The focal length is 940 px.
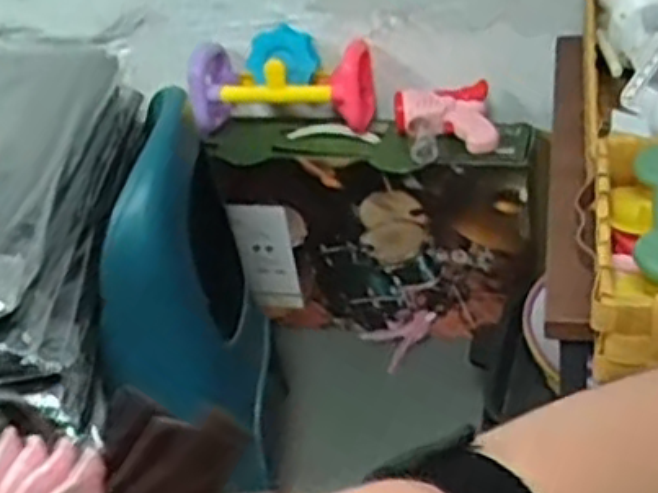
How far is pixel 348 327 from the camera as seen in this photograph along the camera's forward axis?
5.106 feet

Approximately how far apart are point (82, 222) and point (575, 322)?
487mm

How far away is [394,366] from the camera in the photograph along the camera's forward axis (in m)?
1.433

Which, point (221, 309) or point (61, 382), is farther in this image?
point (221, 309)

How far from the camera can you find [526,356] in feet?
4.060

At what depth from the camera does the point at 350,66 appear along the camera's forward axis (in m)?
1.288

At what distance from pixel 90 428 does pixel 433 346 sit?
0.636 meters

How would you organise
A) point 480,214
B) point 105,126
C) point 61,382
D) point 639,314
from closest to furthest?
point 639,314
point 61,382
point 105,126
point 480,214

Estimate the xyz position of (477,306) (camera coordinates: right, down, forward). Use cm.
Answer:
(23.1, 9.3, 145.4)

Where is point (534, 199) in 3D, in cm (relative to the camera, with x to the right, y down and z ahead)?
(29.1, -6.6, 131.8)

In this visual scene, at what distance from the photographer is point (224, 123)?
1.444m

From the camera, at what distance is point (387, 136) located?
1363 mm

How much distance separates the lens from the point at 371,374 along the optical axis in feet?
4.695

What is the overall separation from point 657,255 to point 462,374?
2.338 feet

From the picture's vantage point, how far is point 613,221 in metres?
0.817

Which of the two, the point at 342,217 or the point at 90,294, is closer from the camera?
the point at 90,294

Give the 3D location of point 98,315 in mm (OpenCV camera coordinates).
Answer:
(-227, 69, 957)

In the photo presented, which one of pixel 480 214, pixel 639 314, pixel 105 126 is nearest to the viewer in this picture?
pixel 639 314

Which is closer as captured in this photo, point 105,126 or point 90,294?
point 90,294

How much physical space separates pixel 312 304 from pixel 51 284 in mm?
714

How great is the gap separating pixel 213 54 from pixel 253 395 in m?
0.576

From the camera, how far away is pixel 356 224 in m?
1.404

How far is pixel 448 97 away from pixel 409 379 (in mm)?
422
